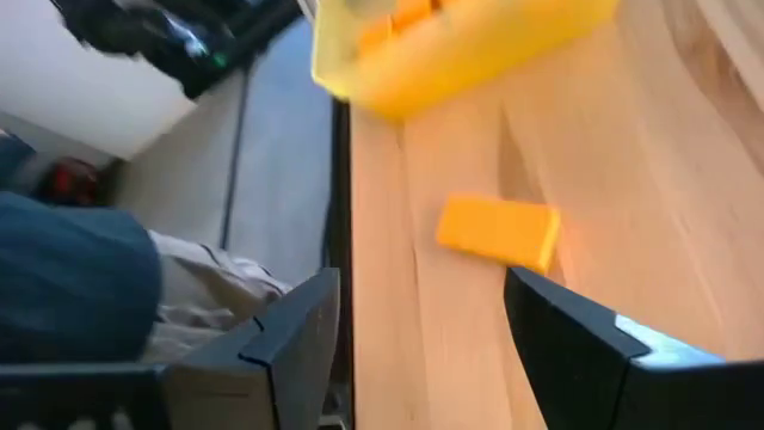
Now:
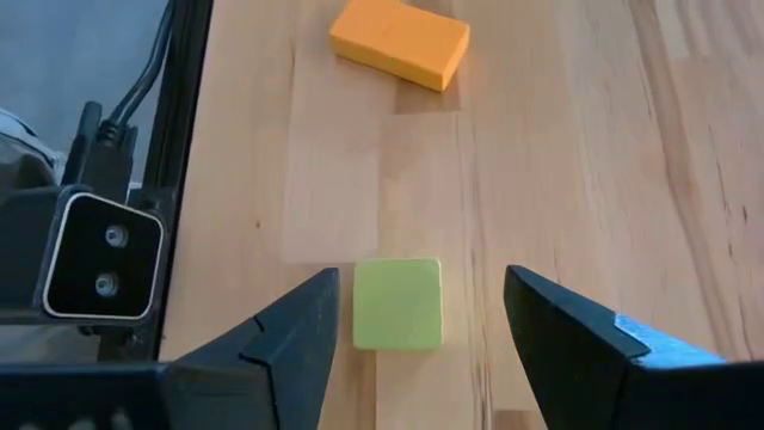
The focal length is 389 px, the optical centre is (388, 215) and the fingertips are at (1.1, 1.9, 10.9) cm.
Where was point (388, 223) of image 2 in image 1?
[518, 416]
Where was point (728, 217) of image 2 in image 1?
out of view
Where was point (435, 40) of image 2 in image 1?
[526, 234]
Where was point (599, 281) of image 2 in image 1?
out of view
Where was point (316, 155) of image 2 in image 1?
[447, 348]
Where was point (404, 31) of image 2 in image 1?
[497, 228]
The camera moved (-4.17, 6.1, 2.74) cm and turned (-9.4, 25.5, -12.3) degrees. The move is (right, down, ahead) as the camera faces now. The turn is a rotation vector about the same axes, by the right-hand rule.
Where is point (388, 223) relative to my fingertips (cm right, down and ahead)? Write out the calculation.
Match in image 1: (518, 416)
Lens distortion: small
Without the rotation = (518, 416) rotated by (9.4, -25.5, 12.3) degrees = (303, 340)
Parallax in y = 340 − 223 = 117 px
Pixels from centre = 340 − 215 = 125 px
Depth = (focal length × move down − pixels from centre × move ahead) ÷ parallax = (389 × 6.1 − 125 × 2.74) ÷ 117 = (2372.9 − 342.5) ÷ 117 = 2030.4 ÷ 117 = 17.4 cm
Right of the camera = (x − centre x) × depth ÷ focal length = (388 − 388) × 17.4 ÷ 389 = 0.0 cm
Down from the camera = (y − centre y) × depth ÷ focal length = (223 − 215) × 17.4 ÷ 389 = 0.4 cm
Offset = (right, down, depth) − fingertips = (0.0, 0.4, 17.4) − (1.1, 1.9, 10.9) = (-1.1, -1.5, 6.5) cm
If I closed now, would that point be between the fingertips? no
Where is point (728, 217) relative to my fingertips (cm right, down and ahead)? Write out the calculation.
Match in image 1: out of view, so can't triangulate
Depth ≈ 15.4 cm
Right of the camera ≈ 13.7 cm
Down from the camera ≈ 0.1 cm
Offset = (right, down, depth) − fingertips = (13.7, 0.1, 15.4) − (1.1, 1.9, 10.9) = (12.6, -1.8, 4.5) cm
If I closed now, would that point be between the fingertips? no
